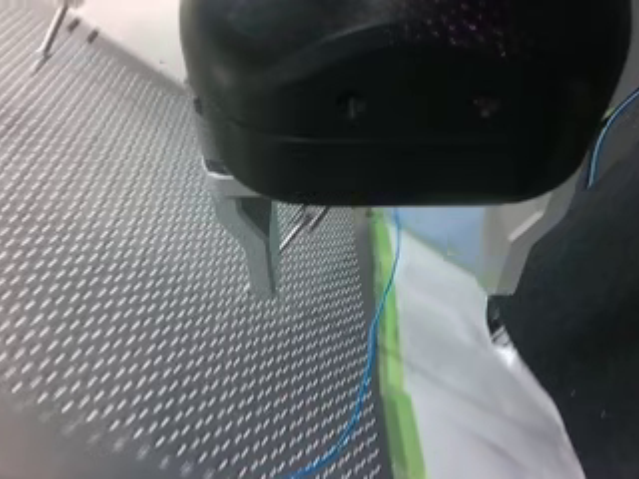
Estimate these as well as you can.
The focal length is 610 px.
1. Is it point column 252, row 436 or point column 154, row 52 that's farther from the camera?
Point column 154, row 52
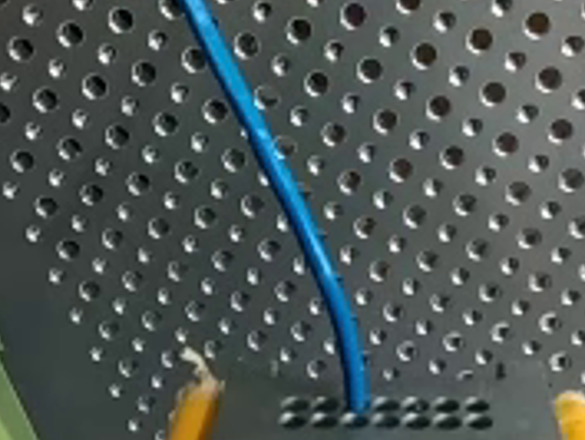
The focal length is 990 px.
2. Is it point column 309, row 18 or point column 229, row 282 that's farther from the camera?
Point column 229, row 282
